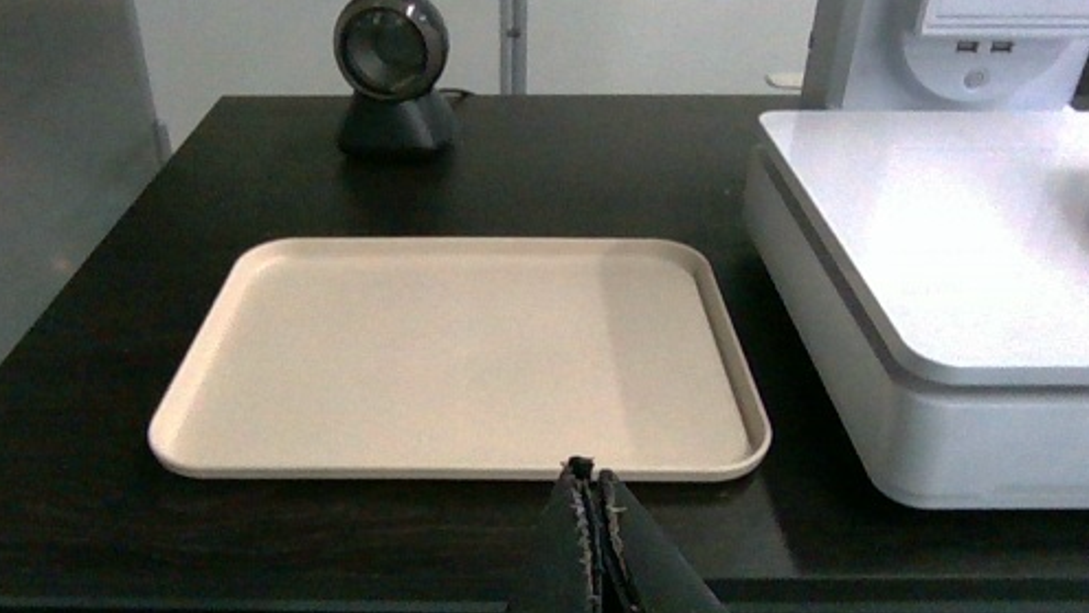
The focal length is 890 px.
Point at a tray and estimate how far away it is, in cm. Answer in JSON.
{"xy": [345, 357], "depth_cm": 50.0}
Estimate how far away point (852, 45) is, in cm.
63.5
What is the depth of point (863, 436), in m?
0.39
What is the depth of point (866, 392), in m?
0.39
